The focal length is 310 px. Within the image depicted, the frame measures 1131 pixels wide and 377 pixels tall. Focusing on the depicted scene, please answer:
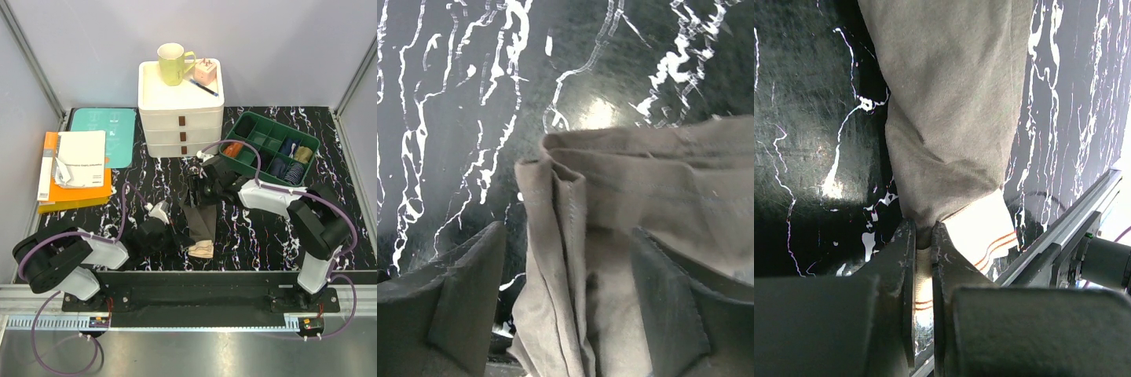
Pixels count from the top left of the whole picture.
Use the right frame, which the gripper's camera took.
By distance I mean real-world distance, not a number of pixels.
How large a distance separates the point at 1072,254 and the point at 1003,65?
12.50 inches

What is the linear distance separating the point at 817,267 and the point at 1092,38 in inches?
13.94

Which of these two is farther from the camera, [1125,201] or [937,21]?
[1125,201]

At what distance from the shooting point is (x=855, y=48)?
0.112 m

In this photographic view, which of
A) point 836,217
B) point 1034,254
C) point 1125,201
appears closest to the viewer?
point 836,217

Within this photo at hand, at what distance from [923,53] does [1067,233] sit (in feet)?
1.116

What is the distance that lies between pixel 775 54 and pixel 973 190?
3.69 inches

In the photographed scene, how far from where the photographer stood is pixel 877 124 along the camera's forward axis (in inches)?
5.00

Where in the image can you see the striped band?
(992, 235)

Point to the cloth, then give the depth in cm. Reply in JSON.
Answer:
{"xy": [952, 118], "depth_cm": 13.1}

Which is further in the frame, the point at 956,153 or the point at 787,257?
the point at 956,153

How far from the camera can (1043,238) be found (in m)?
0.344

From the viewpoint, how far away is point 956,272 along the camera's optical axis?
88 mm

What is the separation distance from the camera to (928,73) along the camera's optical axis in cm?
12.4

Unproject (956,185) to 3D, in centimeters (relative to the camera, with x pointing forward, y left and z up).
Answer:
(13.9, -0.6, 0.2)

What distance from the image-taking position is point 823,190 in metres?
0.112

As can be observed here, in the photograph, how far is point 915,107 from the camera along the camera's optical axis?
0.124 metres

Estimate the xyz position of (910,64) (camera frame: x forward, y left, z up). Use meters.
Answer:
(0.120, 0.013, 0.049)

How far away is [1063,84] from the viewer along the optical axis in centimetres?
28.6
